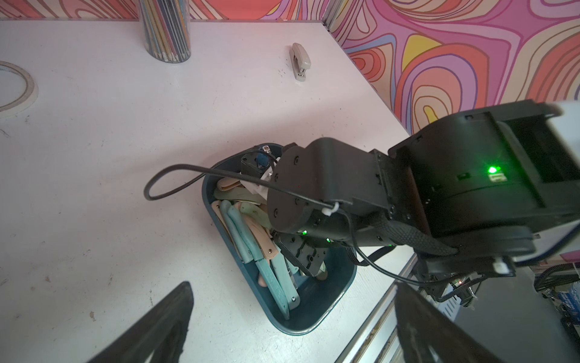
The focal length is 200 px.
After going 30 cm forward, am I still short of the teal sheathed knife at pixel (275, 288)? Nope.
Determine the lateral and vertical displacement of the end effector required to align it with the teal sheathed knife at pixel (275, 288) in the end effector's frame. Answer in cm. Left: 2.2 cm, then down: 17.8 cm.
